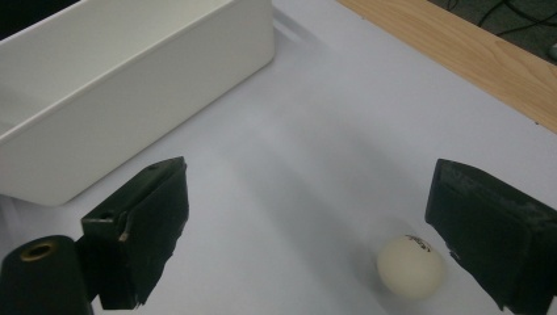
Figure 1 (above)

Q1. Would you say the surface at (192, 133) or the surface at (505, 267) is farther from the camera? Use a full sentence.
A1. Of the pair the surface at (192, 133) and the surface at (505, 267), the one farther out is the surface at (192, 133).

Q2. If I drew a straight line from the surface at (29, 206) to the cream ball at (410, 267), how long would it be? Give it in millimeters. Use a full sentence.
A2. A string stretched from the surface at (29, 206) to the cream ball at (410, 267) would measure 324 millimeters.

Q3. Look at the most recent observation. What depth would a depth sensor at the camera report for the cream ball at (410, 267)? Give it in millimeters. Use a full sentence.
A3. The estimated depth of the cream ball at (410, 267) from the camera is 175 millimeters.

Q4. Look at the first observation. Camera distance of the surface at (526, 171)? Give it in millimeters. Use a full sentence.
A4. The depth at the surface at (526, 171) is 232 millimeters.

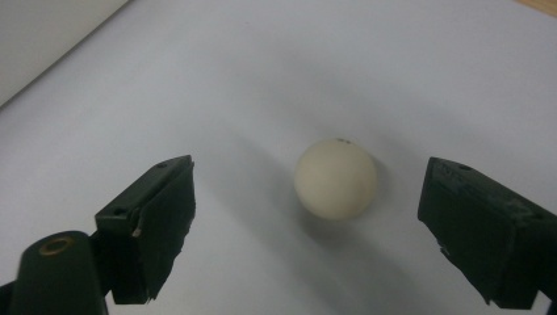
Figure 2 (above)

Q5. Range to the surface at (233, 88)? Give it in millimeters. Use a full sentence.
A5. Relative to the camera, the surface at (233, 88) sits at a depth of 192 millimeters.

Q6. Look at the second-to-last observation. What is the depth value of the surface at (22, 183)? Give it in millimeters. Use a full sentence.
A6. The surface at (22, 183) lies at roughly 209 millimeters from the camera.

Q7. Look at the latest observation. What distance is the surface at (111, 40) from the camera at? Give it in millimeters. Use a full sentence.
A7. The surface at (111, 40) is at a depth of 221 millimeters.

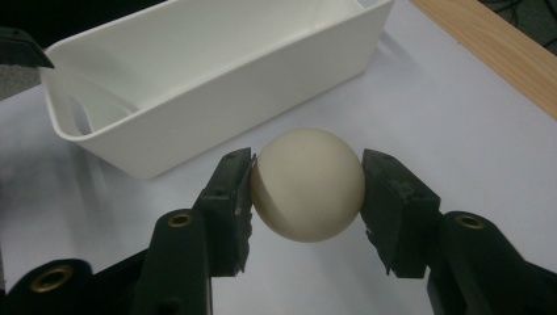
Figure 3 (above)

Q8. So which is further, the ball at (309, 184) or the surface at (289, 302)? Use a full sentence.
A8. Of the two, the ball at (309, 184) and the surface at (289, 302), the farther is the surface at (289, 302).

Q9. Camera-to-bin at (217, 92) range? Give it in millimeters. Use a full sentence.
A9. Seen from the camera, the bin at (217, 92) lies at a depth of 209 millimeters.

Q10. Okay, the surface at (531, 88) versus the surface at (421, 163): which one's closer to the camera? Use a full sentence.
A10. Of the surface at (531, 88) and the surface at (421, 163), the camera is closer to the surface at (421, 163).

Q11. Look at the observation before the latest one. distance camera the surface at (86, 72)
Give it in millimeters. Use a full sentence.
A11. The surface at (86, 72) is at a depth of 212 millimeters.

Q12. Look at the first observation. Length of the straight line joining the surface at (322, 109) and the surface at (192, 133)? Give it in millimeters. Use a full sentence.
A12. The distance of the surface at (322, 109) from the surface at (192, 133) is about 129 millimeters.

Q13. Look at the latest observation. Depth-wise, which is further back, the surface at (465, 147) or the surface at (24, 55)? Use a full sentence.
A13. Seen from the camera, of the surface at (465, 147) and the surface at (24, 55) the further one is the surface at (465, 147).

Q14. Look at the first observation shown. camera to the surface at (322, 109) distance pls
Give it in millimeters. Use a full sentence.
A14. The surface at (322, 109) has a depth from the camera of 279 millimeters.

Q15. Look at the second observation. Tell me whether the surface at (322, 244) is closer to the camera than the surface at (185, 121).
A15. yes

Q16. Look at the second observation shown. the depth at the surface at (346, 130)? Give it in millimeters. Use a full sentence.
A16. The surface at (346, 130) lies at roughly 172 millimeters from the camera.

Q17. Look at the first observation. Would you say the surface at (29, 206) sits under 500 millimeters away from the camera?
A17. yes

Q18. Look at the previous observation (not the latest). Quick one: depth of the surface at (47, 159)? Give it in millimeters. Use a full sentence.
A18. The camera is separated from the surface at (47, 159) by 190 millimeters.

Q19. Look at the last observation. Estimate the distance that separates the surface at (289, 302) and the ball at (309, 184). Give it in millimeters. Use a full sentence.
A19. A string stretched from the surface at (289, 302) to the ball at (309, 184) would measure 166 millimeters.

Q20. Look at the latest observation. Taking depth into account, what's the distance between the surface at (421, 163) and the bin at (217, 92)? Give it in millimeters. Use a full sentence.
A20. The 3D distance between the surface at (421, 163) and the bin at (217, 92) comes to 193 millimeters.

